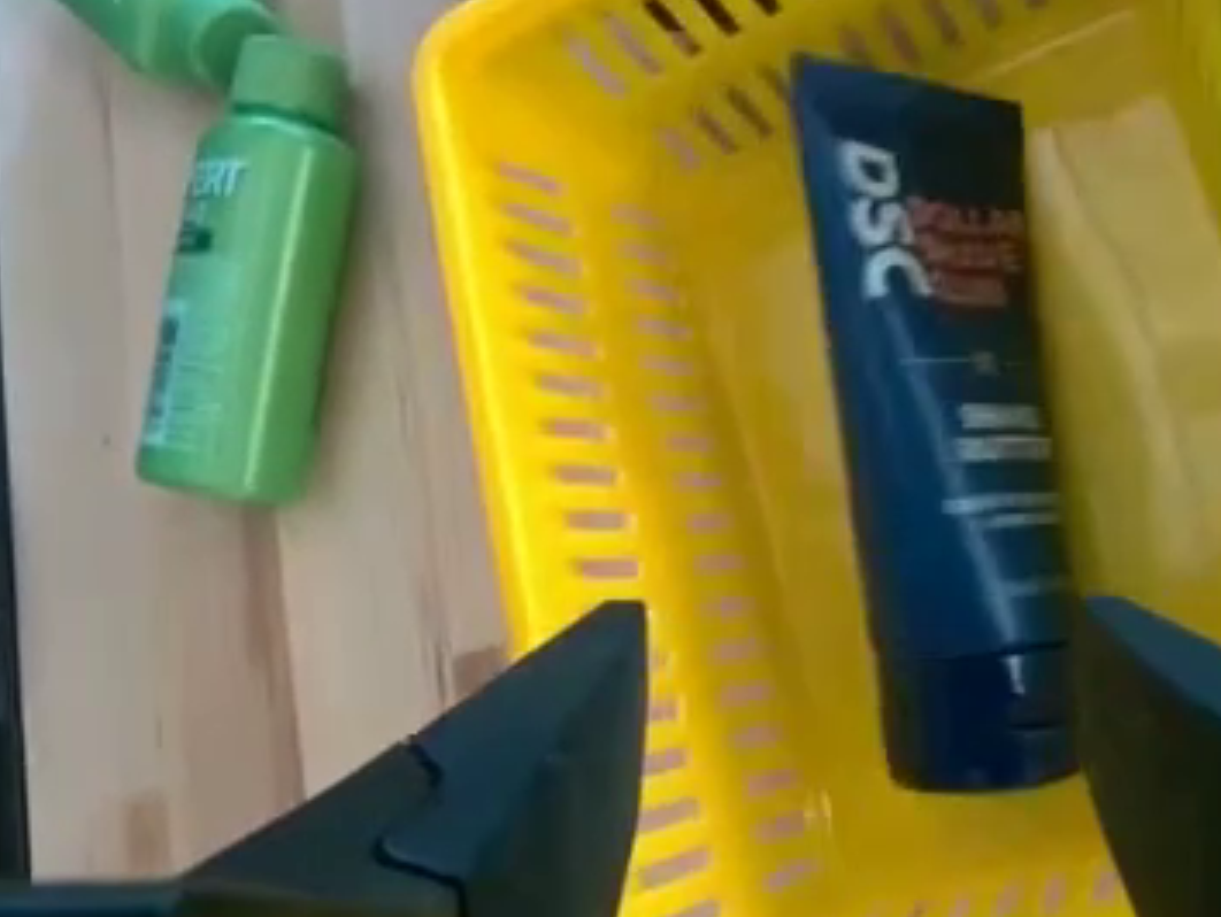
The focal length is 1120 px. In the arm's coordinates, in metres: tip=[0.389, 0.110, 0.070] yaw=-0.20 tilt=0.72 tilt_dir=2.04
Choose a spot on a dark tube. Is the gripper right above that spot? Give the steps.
Dark tube: pixel (957, 463)
Spot straight below the gripper: (1012, 640)
Offset right in the image: about -0.007 m
Offset up in the image: about 0.023 m
Image right, in the arm's axes = (cos(yaw), sin(yaw)) = (cos(-0.20), sin(-0.20)) = (0.980, -0.199)
Image up, in the arm's axes = (-sin(yaw), cos(yaw)) = (0.199, 0.980)
Move = offset right * image right + offset up * image up = -0.007 * (0.980, -0.199) + 0.023 * (0.199, 0.980) = (-0.002, 0.024) m
Target = tip + move = (0.389, 0.110) + (-0.002, 0.024) = (0.387, 0.134) m
Distance to move = sqrt((-0.002)^2 + 0.024^2) = 0.024 m
Lined up (within 0.02 m)? 0.024 >= 0.02, so no
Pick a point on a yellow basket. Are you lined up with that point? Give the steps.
Yellow basket: pixel (550, 81)
Spot straight below the gripper: (1012, 640)
Offset right in the image: about -0.062 m
Offset up in the image: about 0.084 m
Image right, in the arm's axes = (cos(yaw), sin(yaw)) = (cos(-0.20), sin(-0.20)) = (0.980, -0.199)
Image up, in the arm's axes = (-sin(yaw), cos(yaw)) = (0.199, 0.980)
Move = offset right * image right + offset up * image up = -0.062 * (0.980, -0.199) + 0.084 * (0.199, 0.980) = (-0.044, 0.095) m
Target = tip + move = (0.389, 0.110) + (-0.044, 0.095) = (0.345, 0.205) m
Distance to move = sqrt((-0.044)^2 + 0.095^2) = 0.105 m
Lined up (within 0.02 m)? 0.105 >= 0.02, so no
